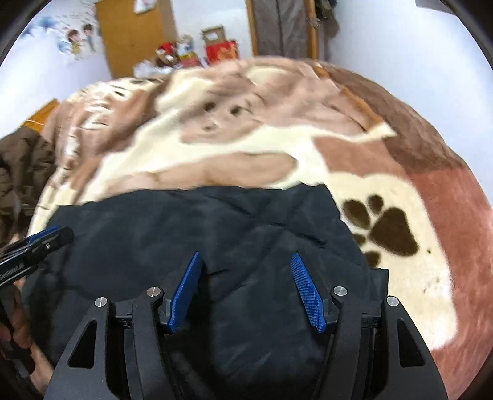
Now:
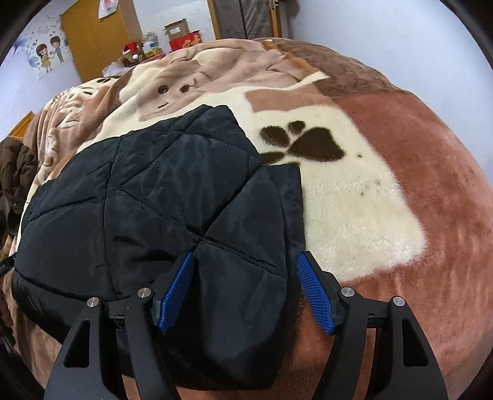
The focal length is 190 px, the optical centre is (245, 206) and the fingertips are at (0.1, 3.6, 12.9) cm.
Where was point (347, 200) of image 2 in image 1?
[414, 298]
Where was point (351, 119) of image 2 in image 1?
[423, 202]
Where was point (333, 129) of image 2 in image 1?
[408, 212]
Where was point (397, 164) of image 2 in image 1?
[454, 260]
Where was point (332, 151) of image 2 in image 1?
[409, 243]
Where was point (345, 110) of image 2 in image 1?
[418, 188]
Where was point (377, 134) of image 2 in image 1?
[443, 223]
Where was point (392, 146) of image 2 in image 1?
[453, 239]
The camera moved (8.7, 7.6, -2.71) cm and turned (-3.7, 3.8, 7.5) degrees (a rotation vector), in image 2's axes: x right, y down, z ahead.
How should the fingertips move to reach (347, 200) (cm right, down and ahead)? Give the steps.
In image 1: (414, 298)
Lens distortion: too large to triangulate
Estimated depth ≈ 17.2 cm
Right of the camera ≈ 10.3 cm
Down from the camera ≈ -0.6 cm
Offset = (right, down, depth) - fingertips = (10.3, -0.6, 17.2) - (0.1, 3.6, 12.9) = (10.2, -4.2, 4.3) cm
Would the fingertips close on that exact spot? no
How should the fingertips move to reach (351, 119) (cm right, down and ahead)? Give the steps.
In image 1: (423, 202)
Lens distortion: too large to triangulate
Estimated depth ≈ 22.2 cm
Right of the camera ≈ 15.3 cm
Down from the camera ≈ -12.5 cm
Offset = (right, down, depth) - fingertips = (15.3, -12.5, 22.2) - (0.1, 3.6, 12.9) = (15.2, -16.1, 9.3) cm
Would the fingertips close on that exact spot? no
